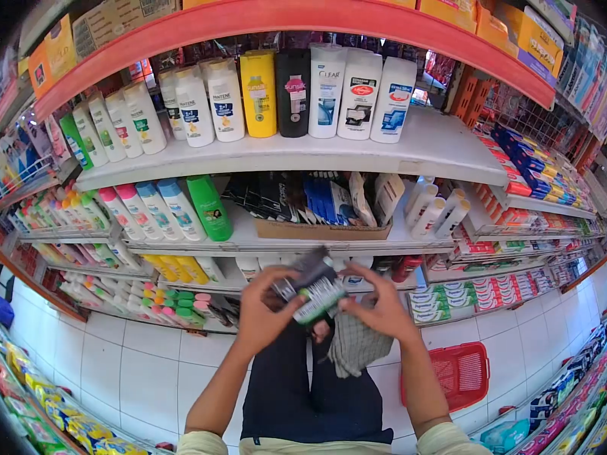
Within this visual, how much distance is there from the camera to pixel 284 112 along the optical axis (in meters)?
0.294

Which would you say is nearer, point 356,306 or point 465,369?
point 356,306

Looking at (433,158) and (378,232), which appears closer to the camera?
(433,158)

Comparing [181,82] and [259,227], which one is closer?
[181,82]

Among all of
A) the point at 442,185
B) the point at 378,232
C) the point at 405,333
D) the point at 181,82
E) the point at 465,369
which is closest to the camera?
the point at 181,82

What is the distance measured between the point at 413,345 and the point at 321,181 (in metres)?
0.383

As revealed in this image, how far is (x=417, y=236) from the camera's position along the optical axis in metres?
0.516

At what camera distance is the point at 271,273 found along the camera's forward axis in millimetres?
327

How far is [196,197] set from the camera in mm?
410

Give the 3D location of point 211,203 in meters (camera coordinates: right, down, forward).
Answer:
(-0.181, -0.047, 0.429)

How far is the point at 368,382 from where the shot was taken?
0.462 meters

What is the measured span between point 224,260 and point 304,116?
597mm

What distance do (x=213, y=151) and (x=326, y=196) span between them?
25.7 cm

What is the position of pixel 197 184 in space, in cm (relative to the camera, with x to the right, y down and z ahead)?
(-19.2, -7.9, 38.7)

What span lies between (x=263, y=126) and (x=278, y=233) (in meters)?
0.242

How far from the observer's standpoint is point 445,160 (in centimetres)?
31.7

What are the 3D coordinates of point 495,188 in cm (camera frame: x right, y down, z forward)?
(43.8, -9.3, 39.3)

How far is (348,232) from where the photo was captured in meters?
0.469

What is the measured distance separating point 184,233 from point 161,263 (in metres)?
0.221

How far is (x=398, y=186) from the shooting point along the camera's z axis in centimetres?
41.9

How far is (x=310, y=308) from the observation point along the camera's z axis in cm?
35.4

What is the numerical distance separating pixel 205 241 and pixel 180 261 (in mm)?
171

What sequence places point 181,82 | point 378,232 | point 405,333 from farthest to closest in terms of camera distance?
point 378,232 → point 405,333 → point 181,82
